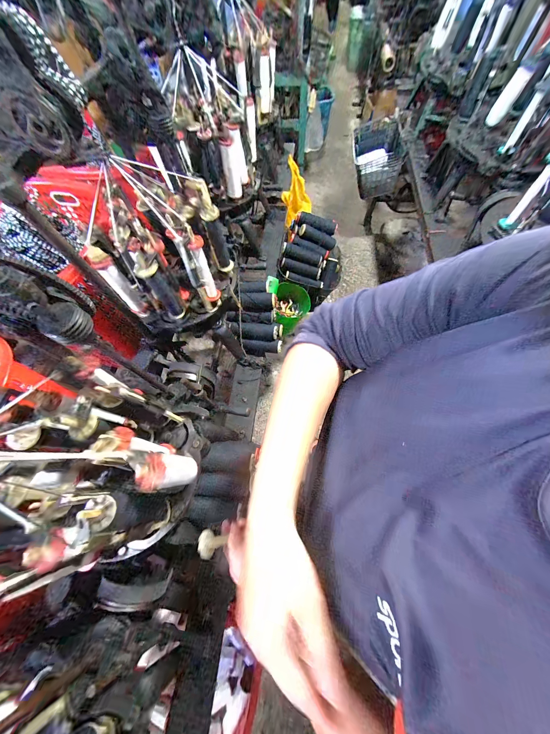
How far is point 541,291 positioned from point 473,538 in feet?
0.55

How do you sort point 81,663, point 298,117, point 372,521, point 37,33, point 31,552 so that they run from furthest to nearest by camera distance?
point 298,117, point 81,663, point 37,33, point 31,552, point 372,521

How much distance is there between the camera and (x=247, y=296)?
77.2 cm

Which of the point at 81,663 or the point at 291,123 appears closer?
the point at 81,663

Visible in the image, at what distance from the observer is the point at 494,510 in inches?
6.13

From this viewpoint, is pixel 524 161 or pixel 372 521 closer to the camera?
pixel 372 521

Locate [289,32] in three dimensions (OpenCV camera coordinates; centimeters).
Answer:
(6.3, -147.0, 109.1)

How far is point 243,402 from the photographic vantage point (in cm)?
77.0

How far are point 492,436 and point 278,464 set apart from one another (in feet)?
0.66

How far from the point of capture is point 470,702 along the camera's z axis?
132 mm

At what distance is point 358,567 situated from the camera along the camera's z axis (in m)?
0.21

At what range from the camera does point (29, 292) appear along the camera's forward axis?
0.26 meters

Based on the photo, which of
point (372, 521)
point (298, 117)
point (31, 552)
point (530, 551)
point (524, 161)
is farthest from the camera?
point (298, 117)

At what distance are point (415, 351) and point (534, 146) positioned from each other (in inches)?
39.44

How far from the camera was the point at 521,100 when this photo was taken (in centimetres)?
74.3

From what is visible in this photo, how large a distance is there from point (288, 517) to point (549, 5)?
147.9 cm

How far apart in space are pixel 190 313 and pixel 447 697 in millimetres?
700

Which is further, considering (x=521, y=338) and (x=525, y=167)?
(x=525, y=167)

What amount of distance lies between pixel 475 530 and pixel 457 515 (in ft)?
0.04

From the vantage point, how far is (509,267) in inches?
6.98

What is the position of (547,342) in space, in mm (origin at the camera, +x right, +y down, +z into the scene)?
(175, -16, 159)

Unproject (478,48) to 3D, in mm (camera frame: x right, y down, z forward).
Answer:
(685, -1073, 835)

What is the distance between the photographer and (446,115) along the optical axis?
983mm
